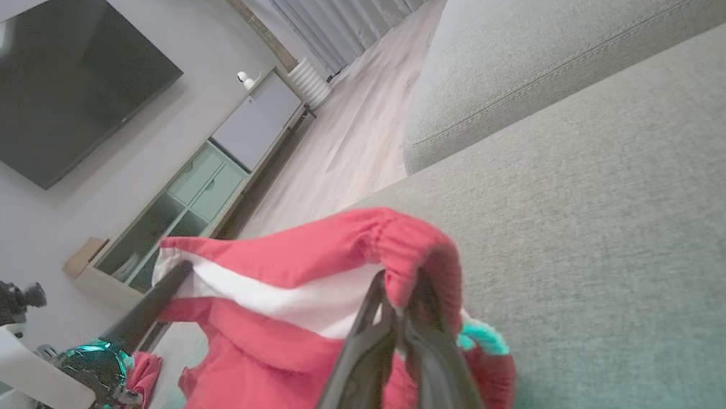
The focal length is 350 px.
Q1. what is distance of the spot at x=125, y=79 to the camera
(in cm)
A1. 240.4 centimeters

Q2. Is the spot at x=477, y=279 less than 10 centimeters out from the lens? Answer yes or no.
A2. no

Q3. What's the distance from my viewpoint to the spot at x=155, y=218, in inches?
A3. 81.9 inches

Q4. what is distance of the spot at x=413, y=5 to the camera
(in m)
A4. 3.349 meters

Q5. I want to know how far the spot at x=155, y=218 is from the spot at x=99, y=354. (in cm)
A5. 207.7 centimeters

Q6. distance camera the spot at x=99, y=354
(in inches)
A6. 9.7 inches

